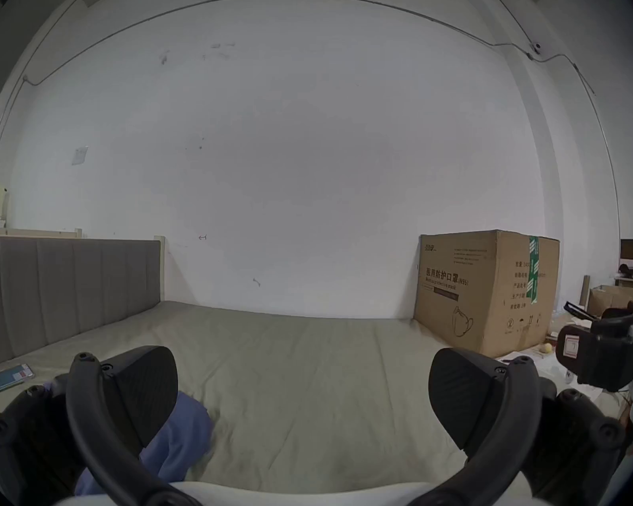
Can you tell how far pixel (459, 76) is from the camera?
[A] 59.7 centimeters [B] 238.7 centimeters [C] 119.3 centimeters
C
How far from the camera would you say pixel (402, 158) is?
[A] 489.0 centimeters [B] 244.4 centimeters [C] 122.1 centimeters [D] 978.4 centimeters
C
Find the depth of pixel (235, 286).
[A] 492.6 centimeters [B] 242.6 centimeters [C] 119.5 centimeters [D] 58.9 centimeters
C
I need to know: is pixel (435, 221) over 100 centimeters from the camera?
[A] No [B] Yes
B
